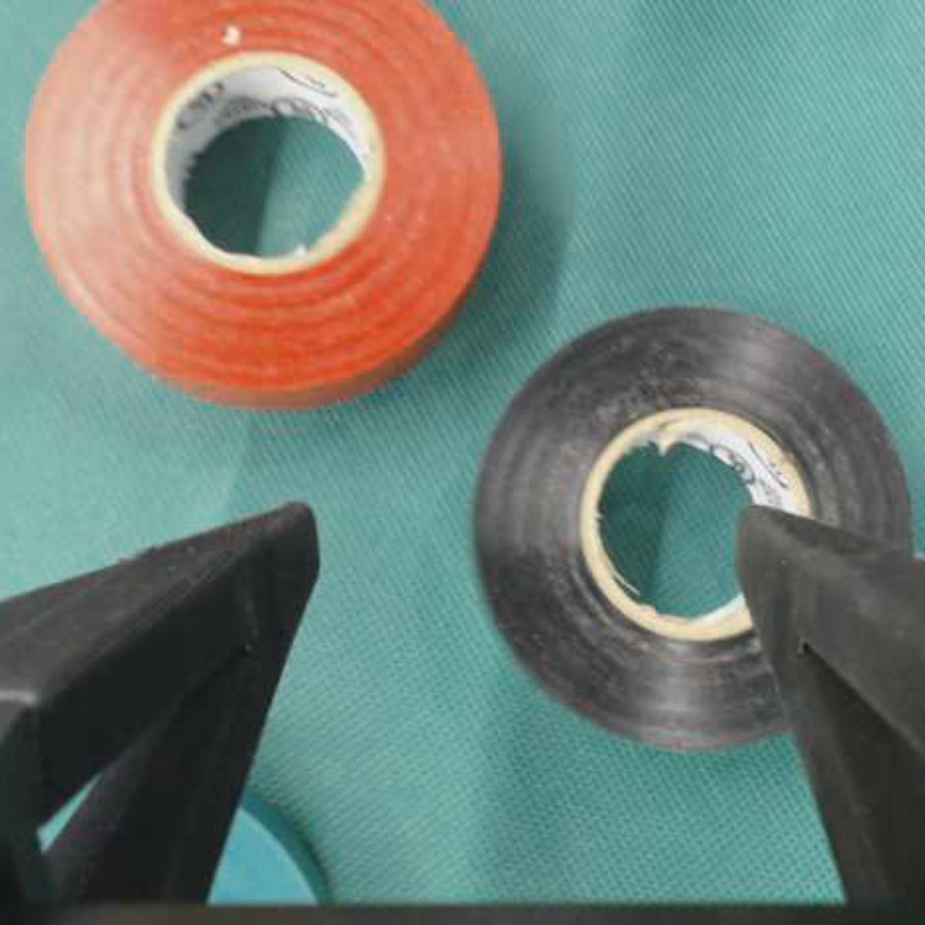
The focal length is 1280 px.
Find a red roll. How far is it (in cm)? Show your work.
Location: (313, 325)
Endpoints: (28, 203), (496, 203)
Apparent span = 496 - 28 = 468 px
Actual span: about 7.2 cm
Depth = focal length * actual span / apparent span = 1280 * 7.2 / 468 = 19.7 cm
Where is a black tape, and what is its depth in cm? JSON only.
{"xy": [672, 693], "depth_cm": 19.5}
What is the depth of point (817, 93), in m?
0.230
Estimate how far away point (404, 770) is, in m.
0.209
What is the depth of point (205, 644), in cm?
11.9
